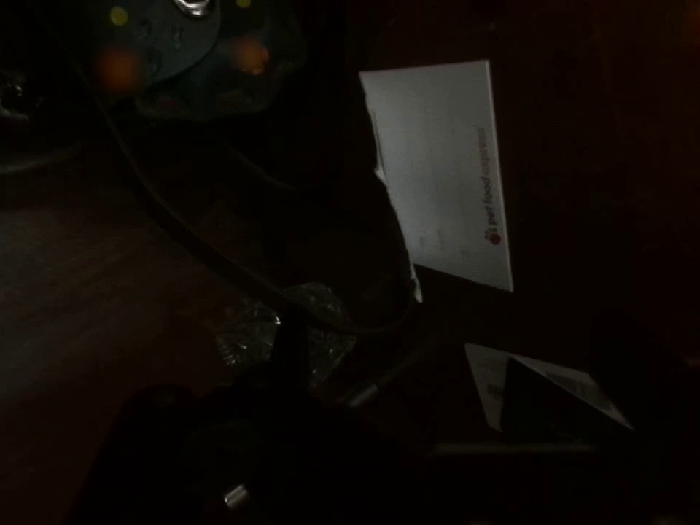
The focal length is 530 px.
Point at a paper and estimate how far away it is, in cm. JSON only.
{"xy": [429, 103], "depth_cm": 20.6}
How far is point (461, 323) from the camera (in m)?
0.254
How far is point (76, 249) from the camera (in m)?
0.307
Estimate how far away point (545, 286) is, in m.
0.204
